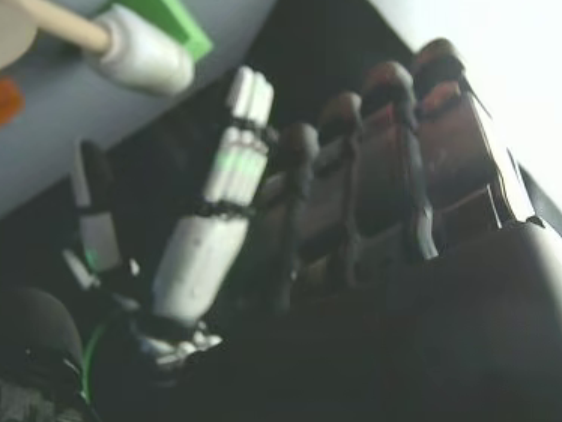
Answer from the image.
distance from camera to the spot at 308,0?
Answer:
0.870 m
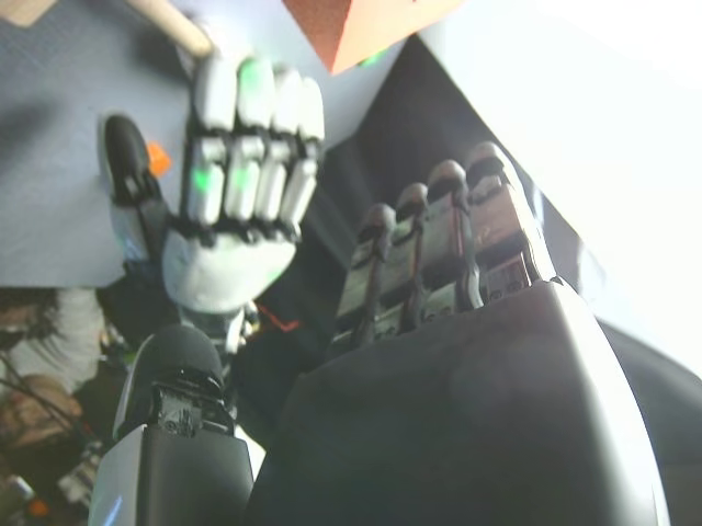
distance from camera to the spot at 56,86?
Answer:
0.223 m
